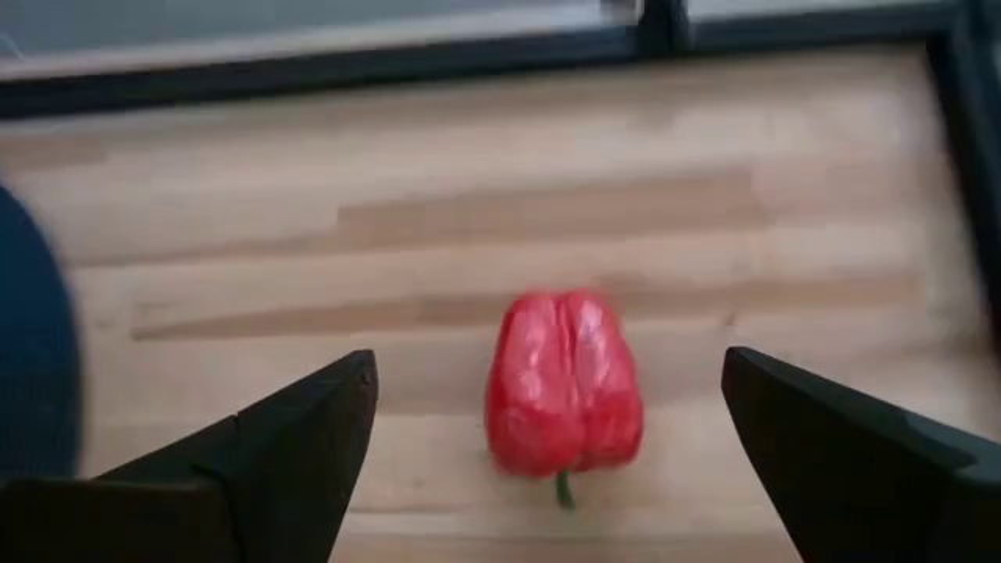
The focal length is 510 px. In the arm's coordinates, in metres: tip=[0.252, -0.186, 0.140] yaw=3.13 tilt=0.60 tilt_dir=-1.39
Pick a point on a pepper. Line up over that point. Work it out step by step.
Pepper: pixel (565, 383)
Going straight down, the gripper lands at: (569, 382)
Offset right in the picture ≈ -0.002 m
Offset up in the picture ≈ -0.001 m
Picture right, in the arm's axes = (cos(yaw), sin(yaw)) = (cos(3.13), sin(3.13)) = (-1.000, 0.012)
Picture up, in the arm's axes = (-sin(yaw), cos(yaw)) = (-0.012, -1.000)
Move = offset right * picture right + offset up * picture up = -0.002 * (-1.000, 0.012) + (-0.001) * (-0.012, -1.000) = (0.002, 0.001) m
Goal = tip + move = (0.252, -0.186) + (0.002, 0.001) = (0.254, -0.185) m
Length of the move = sqrt(0.002^2 + 0.001^2) = 0.002 m
Already lined up (within 0.02 m)? 0.002 < 0.02, so yes
